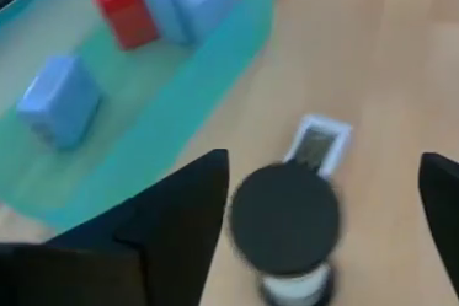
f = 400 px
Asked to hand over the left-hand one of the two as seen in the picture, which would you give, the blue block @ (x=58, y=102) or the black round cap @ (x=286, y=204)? the blue block
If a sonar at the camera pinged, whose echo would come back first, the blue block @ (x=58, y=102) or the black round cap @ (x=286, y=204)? the black round cap
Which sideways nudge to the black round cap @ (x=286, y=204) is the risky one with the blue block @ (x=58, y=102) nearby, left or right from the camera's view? left
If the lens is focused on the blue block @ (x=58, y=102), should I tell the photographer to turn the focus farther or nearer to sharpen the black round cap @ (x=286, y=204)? nearer
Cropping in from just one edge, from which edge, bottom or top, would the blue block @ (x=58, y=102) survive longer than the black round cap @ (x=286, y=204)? bottom
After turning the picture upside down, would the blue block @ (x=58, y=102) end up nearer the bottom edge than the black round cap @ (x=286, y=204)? yes
